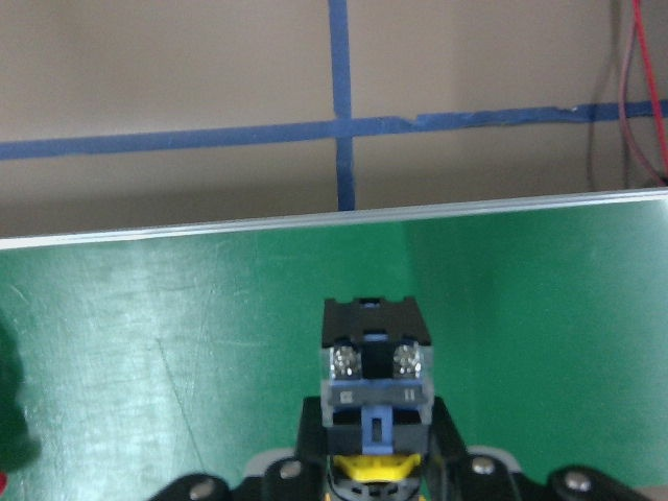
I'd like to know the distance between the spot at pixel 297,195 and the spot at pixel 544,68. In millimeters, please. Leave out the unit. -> 156
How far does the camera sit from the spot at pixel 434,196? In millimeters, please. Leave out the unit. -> 288
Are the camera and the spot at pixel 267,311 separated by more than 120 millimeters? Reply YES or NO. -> YES
